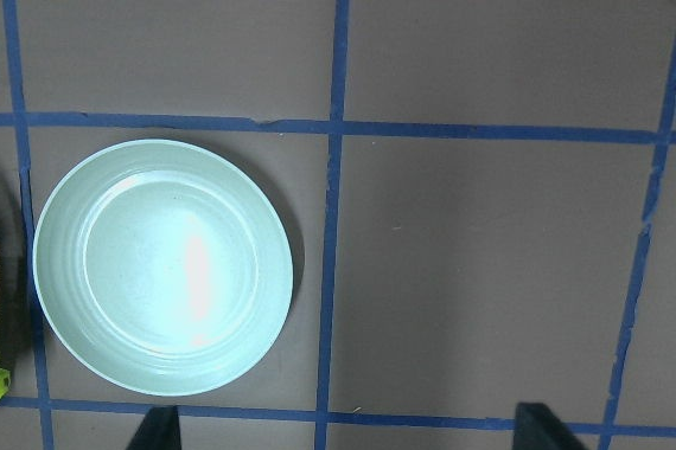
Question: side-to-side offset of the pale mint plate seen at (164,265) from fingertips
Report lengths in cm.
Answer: Left: 12.8cm.

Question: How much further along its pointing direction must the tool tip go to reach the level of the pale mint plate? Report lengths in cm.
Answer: 27.4cm.

